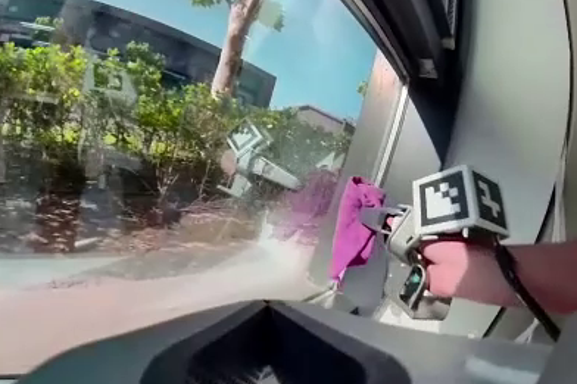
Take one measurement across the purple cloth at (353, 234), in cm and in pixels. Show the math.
Actual size ≈ 14.7 cm
Endpoints: (345, 270), (367, 181)
Size in the image = √((367 − 345)² + (270 − 181)²) = 92 px
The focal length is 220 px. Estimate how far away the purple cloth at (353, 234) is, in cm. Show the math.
Depth = focal length × actual size ÷ size in the image = 220 × 14.7 ÷ 92 = 35.2 cm
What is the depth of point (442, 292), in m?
0.183
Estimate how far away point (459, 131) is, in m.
0.395
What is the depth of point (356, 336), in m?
0.066
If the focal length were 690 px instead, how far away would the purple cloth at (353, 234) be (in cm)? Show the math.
Depth = focal length × actual size ÷ size in the image = 690 × 14.7 ÷ 92 = 110.2 cm
